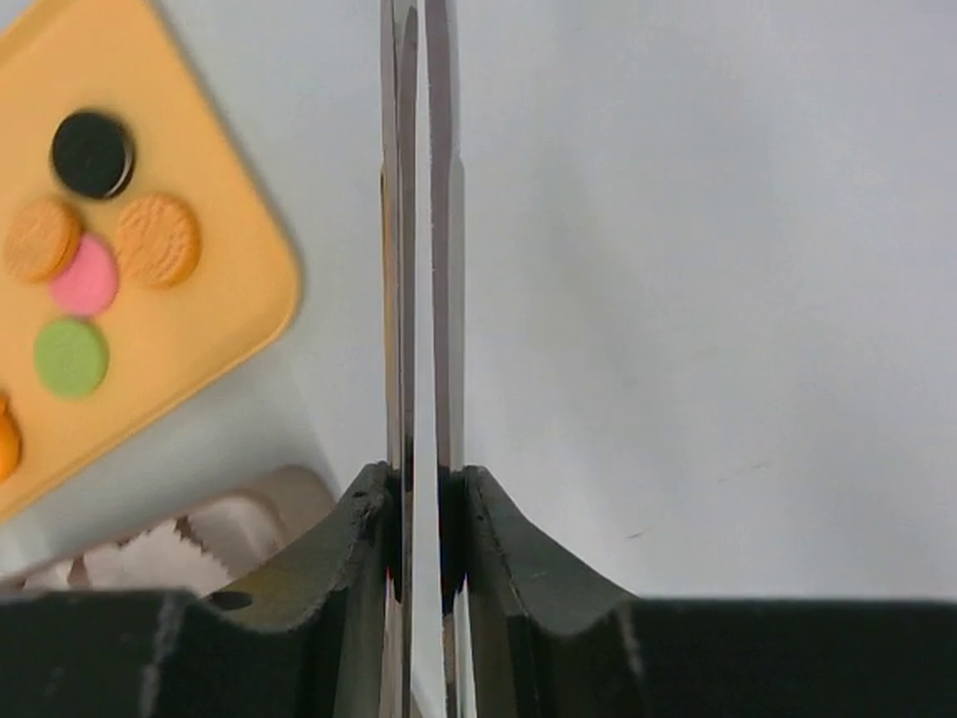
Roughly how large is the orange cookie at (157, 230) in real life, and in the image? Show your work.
True span ≈ 4.7 cm
Endpoints: (157, 193), (157, 286)
Span in the image = 286 - 193 = 93 px
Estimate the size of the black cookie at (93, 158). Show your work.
True span ≈ 4.4 cm
Endpoints: (93, 112), (93, 198)
Span in the image = 198 - 112 = 86 px
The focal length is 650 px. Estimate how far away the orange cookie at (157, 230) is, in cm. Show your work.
Distance from the camera = focal length × true span / span in the image = 650 × 4.7 / 93 = 32.8 cm
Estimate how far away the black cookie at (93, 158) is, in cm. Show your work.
Distance from the camera = focal length × true span / span in the image = 650 × 4.4 / 86 = 33.3 cm
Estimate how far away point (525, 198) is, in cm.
29.7
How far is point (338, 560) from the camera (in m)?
0.089
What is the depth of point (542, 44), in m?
0.287
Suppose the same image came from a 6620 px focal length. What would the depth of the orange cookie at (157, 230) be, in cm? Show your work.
Distance from the camera = focal length × true span / span in the image = 6620 × 4.7 / 93 = 334.6 cm
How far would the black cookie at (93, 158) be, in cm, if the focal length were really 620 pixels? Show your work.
Distance from the camera = focal length × true span / span in the image = 620 × 4.4 / 86 = 31.7 cm
